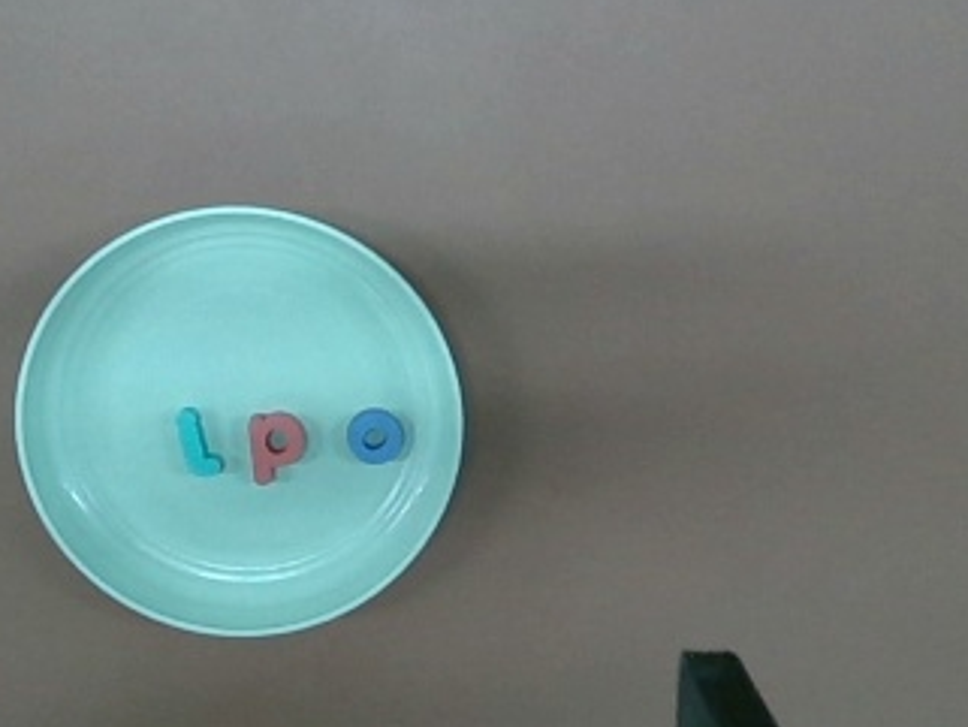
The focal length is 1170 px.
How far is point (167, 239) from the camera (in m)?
0.51
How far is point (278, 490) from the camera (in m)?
0.54
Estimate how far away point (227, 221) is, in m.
0.51
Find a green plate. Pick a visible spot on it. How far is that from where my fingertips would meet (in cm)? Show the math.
Where the fingertips would meet: at (337, 678), depth ≈ 16.4 cm
Green plate: at (230, 315), depth ≈ 53.1 cm
Ahead = object depth - fingertip depth = 53.1 - 16.4 = 36.7 cm
Right of the fingertips ≈ -7.1 cm
Down from the fingertips ≈ -2.7 cm
Total distance = sqrt(ahead^2 + right^2 + down^2) = sqrt(36.7^2 + (-7.1)^2 + (-2.7)^2) = 37.5 cm
